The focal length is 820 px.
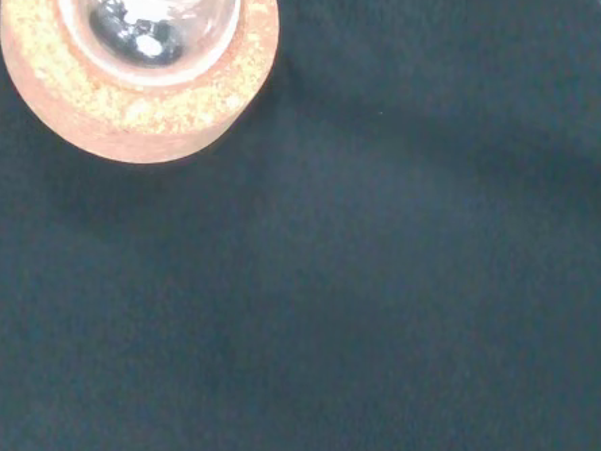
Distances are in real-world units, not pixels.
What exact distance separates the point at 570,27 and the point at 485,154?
0.069m

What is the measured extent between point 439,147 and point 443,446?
104 mm

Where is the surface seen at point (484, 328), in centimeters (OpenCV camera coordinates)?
(6.4, 3.6, 28.6)

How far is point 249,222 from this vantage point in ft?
0.868

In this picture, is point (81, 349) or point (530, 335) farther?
point (530, 335)

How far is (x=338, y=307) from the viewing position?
0.269 meters

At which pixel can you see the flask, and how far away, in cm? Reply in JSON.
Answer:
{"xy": [149, 12], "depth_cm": 22.4}

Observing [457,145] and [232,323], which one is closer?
[232,323]

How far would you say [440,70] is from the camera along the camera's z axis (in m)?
0.303

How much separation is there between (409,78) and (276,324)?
0.338 feet

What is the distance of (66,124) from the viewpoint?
0.239 meters

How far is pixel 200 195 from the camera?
0.261 m

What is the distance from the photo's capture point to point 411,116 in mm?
295

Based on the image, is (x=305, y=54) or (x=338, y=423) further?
(x=305, y=54)

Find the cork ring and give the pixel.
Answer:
(141,68)

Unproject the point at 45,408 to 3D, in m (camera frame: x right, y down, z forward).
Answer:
(-0.072, 0.052, 0.231)

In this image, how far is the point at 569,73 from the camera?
1.062 ft

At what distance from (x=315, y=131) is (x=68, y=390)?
116 millimetres

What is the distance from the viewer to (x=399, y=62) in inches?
11.72
